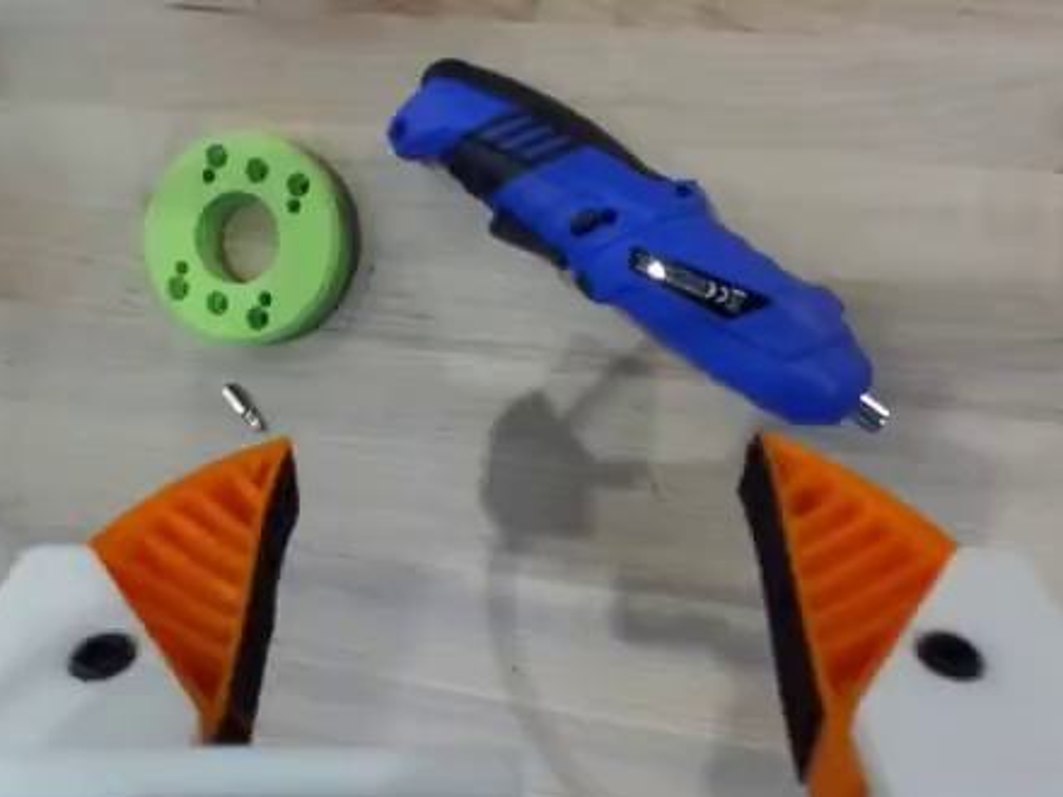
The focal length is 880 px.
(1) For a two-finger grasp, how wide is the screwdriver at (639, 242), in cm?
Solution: Approximately 5.4 cm.
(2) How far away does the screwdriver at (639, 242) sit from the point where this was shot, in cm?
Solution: Somewhere near 31.2 cm.
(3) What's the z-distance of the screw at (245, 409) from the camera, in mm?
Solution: I'd say 391 mm.
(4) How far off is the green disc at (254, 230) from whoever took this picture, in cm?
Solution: Around 38.5 cm.
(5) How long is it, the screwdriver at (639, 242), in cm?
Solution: Maybe 19.7 cm.
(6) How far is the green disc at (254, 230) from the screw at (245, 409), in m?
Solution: Just about 0.078 m.
